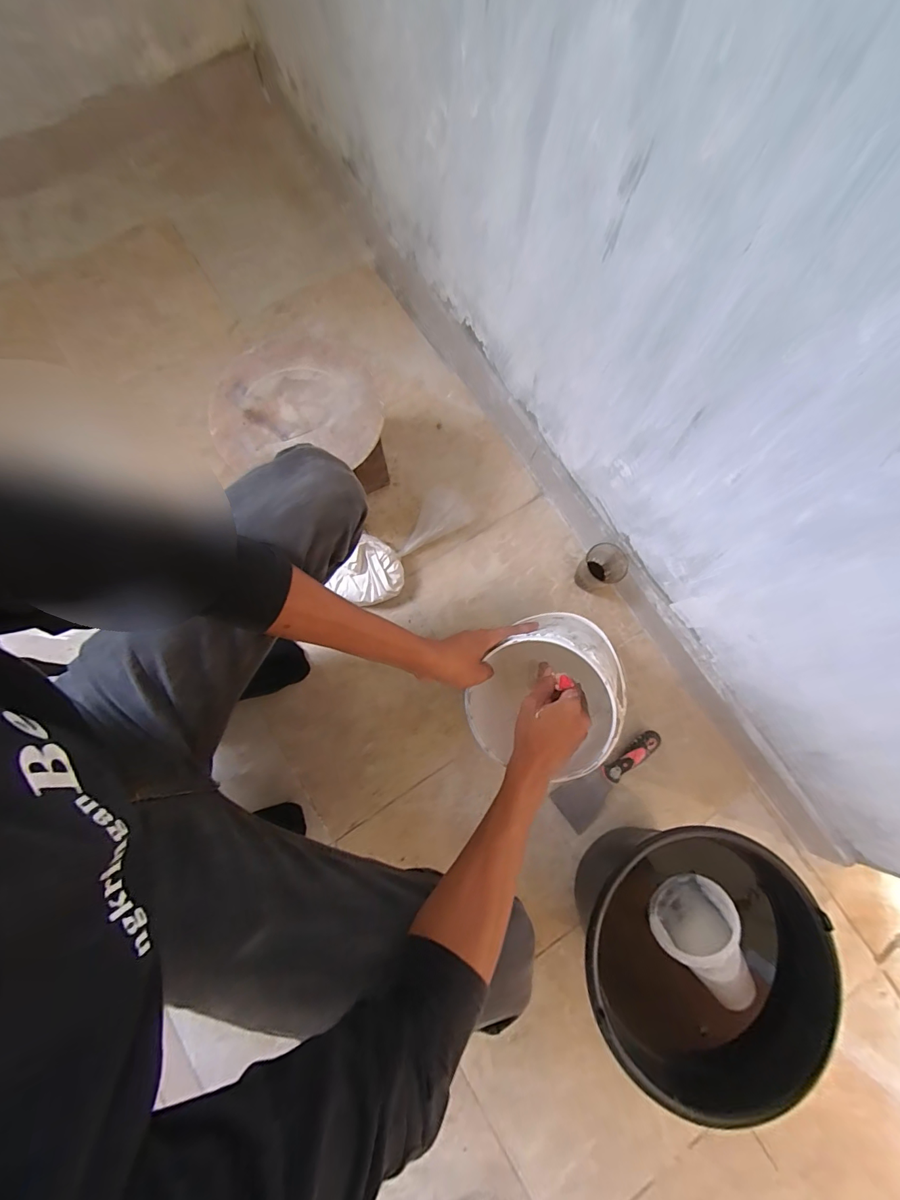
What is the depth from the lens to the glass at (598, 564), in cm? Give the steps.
Edge pixels: (576, 568), (628, 567)
Physical span across the line of sight: about 8.7 cm
Span in the image = sqrt((628 - 576)^2 + (568 - 567)^2) = 52 px
Focal length: about 440 px
Depth = focal length * physical span / span in the image = 440 * 8.7 / 52 = 73.6 cm
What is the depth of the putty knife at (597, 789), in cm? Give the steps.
Edge pixels: (565, 820), (654, 731)
Physical span across the line of sight: about 20.0 cm
Span in the image = sqrt((654 - 565)^2 + (820 - 731)^2) = 126 px
Depth = focal length * physical span / span in the image = 440 * 20.0 / 126 = 69.8 cm
